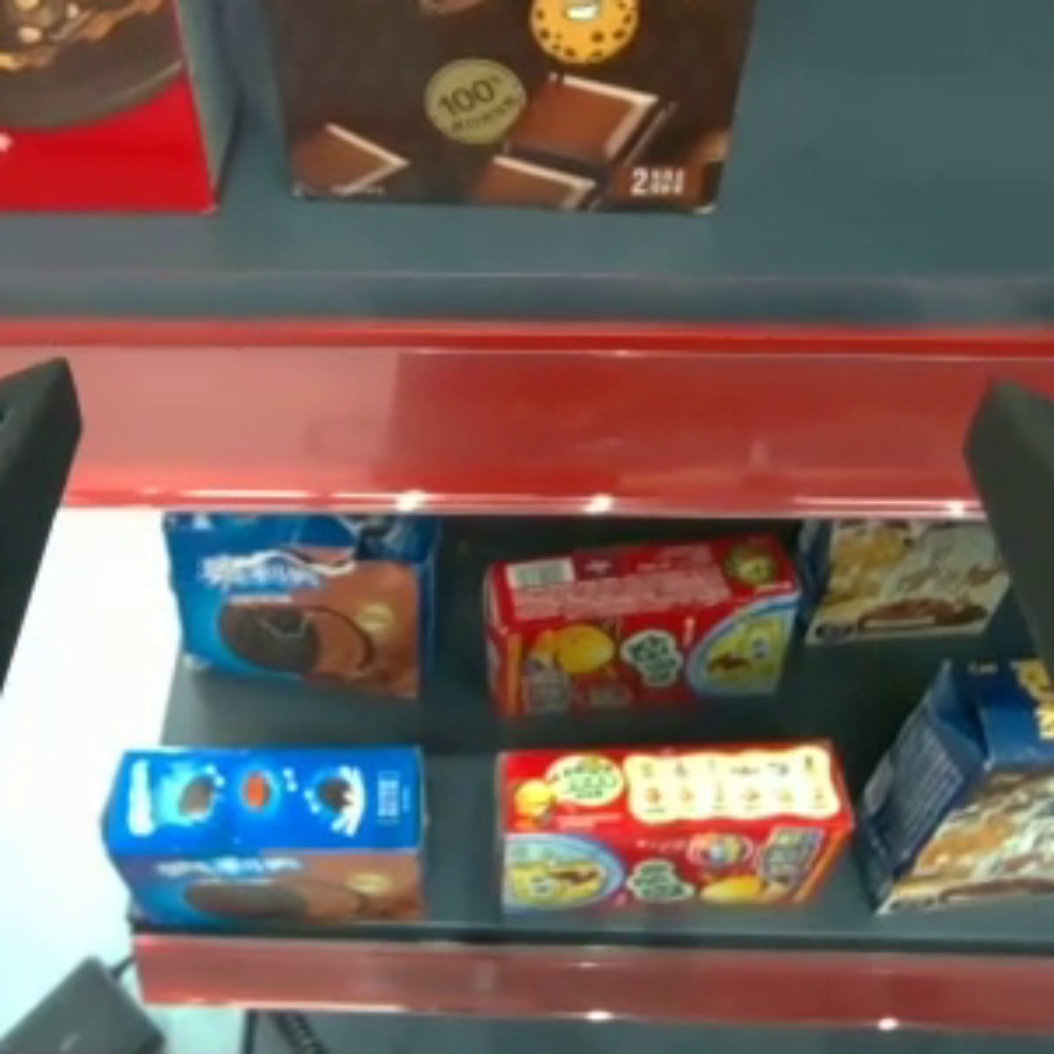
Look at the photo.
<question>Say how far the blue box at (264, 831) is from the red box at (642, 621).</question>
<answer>19.4 cm.</answer>
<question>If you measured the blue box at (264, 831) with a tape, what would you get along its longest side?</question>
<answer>13.1 cm.</answer>
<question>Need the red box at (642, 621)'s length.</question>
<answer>14.5 cm.</answer>
